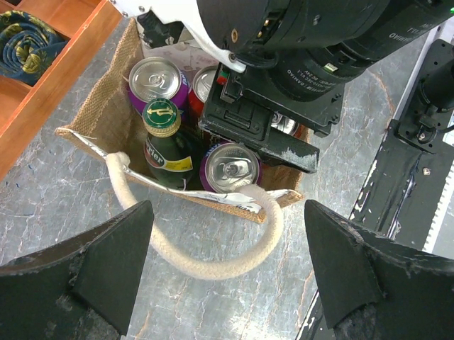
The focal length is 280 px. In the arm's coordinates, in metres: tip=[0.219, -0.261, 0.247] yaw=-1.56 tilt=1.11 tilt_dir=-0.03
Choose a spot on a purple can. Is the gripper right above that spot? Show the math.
Purple can: pixel (154, 77)
Where the gripper would land: (215, 223)
Gap right in the image: about -0.067 m
Gap up in the image: about 0.144 m
Image right, in the arm's axes = (cos(yaw), sin(yaw)) = (cos(-1.56), sin(-1.56)) = (0.011, -1.000)
Image up, in the arm's axes = (-sin(yaw), cos(yaw)) = (1.000, 0.011)
Move = gap right * image right + gap up * image up = -0.067 * (0.011, -1.000) + 0.144 * (1.000, 0.011) = (0.143, 0.069) m
New position = tip + move = (0.219, -0.261) + (0.143, 0.069) = (0.362, -0.192) m
Distance to move = sqrt(0.143^2 + 0.069^2) = 0.159 m
Lined up (within 0.02 m)? 0.159 >= 0.02, so no
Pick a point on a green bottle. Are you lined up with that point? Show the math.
Green bottle: pixel (174, 151)
Where the gripper would land: (215, 223)
Gap right in the image: about -0.042 m
Gap up in the image: about 0.060 m
Image right, in the arm's axes = (cos(yaw), sin(yaw)) = (cos(-1.56), sin(-1.56)) = (0.011, -1.000)
Image up, in the arm's axes = (-sin(yaw), cos(yaw)) = (1.000, 0.011)
Move = gap right * image right + gap up * image up = -0.042 * (0.011, -1.000) + 0.060 * (1.000, 0.011) = (0.060, 0.043) m
New position = tip + move = (0.219, -0.261) + (0.060, 0.043) = (0.279, -0.218) m
Distance to move = sqrt(0.060^2 + 0.043^2) = 0.074 m
Lined up (within 0.02 m)? 0.074 >= 0.02, so no
